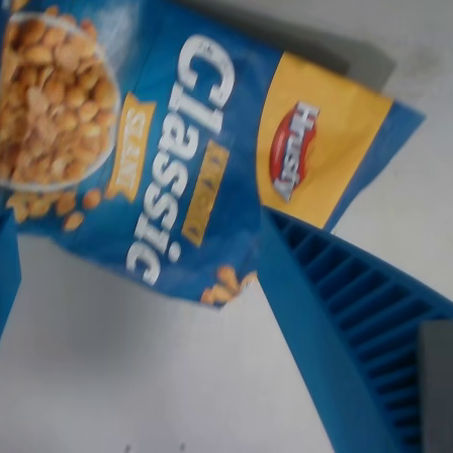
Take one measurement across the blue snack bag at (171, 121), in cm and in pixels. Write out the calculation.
Physical size ≈ 13.8 cm
Edges: (124, 274), (204, 18)
Size in pixels = √((204 - 124)² + (274 - 18)²) = 268 px
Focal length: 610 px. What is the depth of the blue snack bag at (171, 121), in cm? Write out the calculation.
Distance = focal length · physical size / size in pixels = 610 · 13.8 / 268 = 31.4 cm
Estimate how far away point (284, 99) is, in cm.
29.2
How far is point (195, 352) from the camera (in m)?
0.38
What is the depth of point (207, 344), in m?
0.37
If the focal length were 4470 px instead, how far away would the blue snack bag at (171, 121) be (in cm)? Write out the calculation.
Distance = focal length · physical size / size in pixels = 4470 · 13.8 / 268 = 230.2 cm
